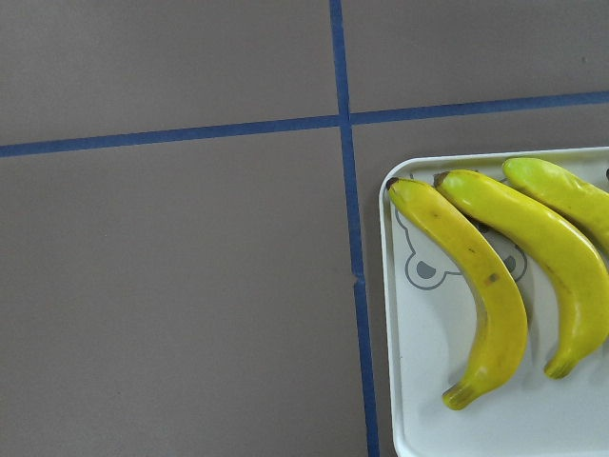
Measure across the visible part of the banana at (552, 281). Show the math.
True size ≈ 16.0 cm
Edges: (493, 179), (593, 350)
Apparent size = sqrt((593 - 493)^2 + (350 - 179)^2) = 198 px
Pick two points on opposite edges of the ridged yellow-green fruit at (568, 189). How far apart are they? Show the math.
True size ≈ 3.0 cm
Edges: (555, 209), (578, 177)
Apparent size = sqrt((578 - 555)^2 + (209 - 177)^2) = 39 px
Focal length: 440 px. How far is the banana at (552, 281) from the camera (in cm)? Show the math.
Depth = focal length * true size / apparent size = 440 * 16.0 / 198 = 35.6 cm
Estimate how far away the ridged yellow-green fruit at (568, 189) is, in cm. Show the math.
Depth = focal length * true size / apparent size = 440 * 3.0 / 39 = 33.8 cm
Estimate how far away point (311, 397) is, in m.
0.378
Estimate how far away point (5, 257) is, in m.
0.380
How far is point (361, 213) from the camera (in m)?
0.376
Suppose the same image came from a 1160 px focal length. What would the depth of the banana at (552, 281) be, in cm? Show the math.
Depth = focal length * true size / apparent size = 1160 * 16.0 / 198 = 93.7 cm
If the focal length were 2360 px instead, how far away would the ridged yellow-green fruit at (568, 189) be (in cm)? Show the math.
Depth = focal length * true size / apparent size = 2360 * 3.0 / 39 = 181.5 cm
